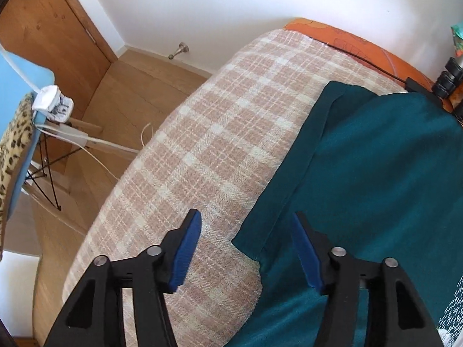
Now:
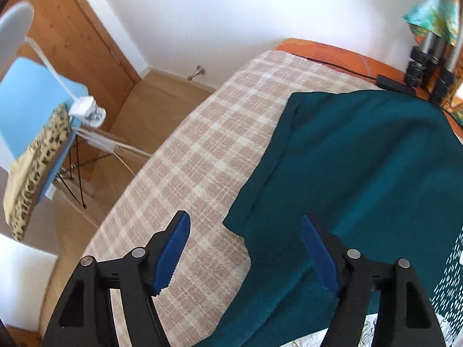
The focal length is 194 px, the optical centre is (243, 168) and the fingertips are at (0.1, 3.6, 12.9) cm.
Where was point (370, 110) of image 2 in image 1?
[409, 118]
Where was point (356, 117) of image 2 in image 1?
[396, 124]
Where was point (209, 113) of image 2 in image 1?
[205, 108]
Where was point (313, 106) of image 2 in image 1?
[353, 104]
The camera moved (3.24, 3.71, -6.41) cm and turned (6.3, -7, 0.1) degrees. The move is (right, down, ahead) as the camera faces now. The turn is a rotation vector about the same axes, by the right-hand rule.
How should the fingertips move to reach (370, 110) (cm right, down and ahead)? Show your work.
Same point in image 1: (409, 118)
Lens distortion: too large to triangulate
Estimated depth: about 17.9 cm
Right of the camera: about 14.4 cm
Down from the camera: about -6.5 cm
Offset = (right, down, depth) - fingertips = (14.4, -6.5, 17.9) - (0.1, 3.6, 12.9) = (14.3, -10.1, 5.0) cm
Is that point where the fingertips would close? no
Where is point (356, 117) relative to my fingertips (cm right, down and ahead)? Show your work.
Same point in image 1: (396, 124)
Lens distortion: too large to triangulate
Estimated depth: about 18.1 cm
Right of the camera: about 12.3 cm
Down from the camera: about -5.5 cm
Offset = (right, down, depth) - fingertips = (12.3, -5.5, 18.1) - (0.1, 3.6, 12.9) = (12.2, -9.1, 5.2) cm
Is that point where the fingertips would close? no
